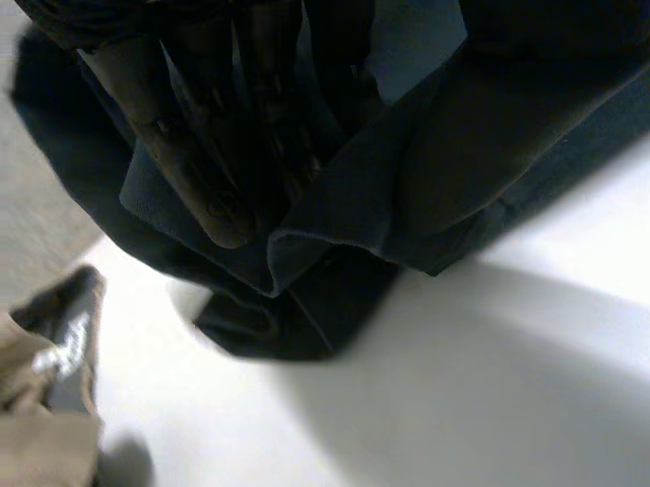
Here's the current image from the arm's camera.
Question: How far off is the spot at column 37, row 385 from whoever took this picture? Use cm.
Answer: The camera is 27.3 cm from the spot at column 37, row 385.

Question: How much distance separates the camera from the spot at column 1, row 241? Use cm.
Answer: That's 49.8 cm.

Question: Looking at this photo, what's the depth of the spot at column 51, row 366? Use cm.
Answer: 28.5 cm, roughly.

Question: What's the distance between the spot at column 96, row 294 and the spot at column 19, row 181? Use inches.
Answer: About 10.6 in apart.

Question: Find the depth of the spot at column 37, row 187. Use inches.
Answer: Depth: 19.9 in.

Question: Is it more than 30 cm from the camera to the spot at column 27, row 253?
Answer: yes

